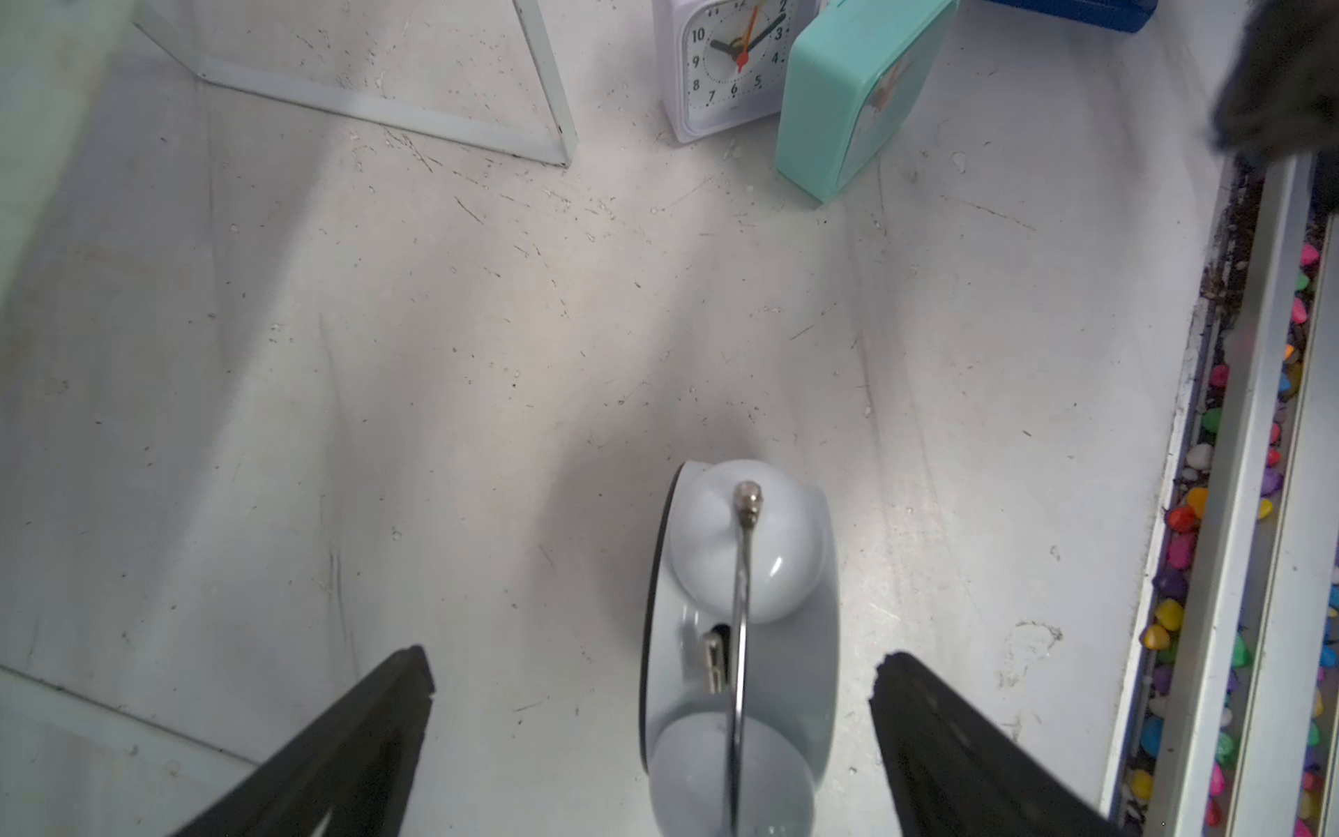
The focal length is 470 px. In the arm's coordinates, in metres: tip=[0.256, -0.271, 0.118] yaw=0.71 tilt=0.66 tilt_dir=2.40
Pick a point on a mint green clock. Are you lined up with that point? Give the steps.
Mint green clock: at (862, 56)
Where the gripper would land, going straight down: (665, 656)
Gap right in the picture ~ 0.066 m
Gap up in the picture ~ 0.172 m
Picture right, in the arm's axes = (cos(yaw), sin(yaw)) = (cos(0.71), sin(0.71)) = (0.758, 0.652)
Picture up, in the arm's axes = (-sin(yaw), cos(yaw)) = (-0.652, 0.758)
Move = gap right * picture right + gap up * picture up = 0.066 * (0.758, 0.652) + 0.172 * (-0.652, 0.758) = (-0.062, 0.173) m
Goal = tip + move = (0.256, -0.271) + (-0.062, 0.173) = (0.194, -0.098) m
Length of the move = sqrt((-0.062)**2 + 0.173**2) = 0.184 m
Lined up (within 0.02 m)? 0.184 >= 0.02, so no
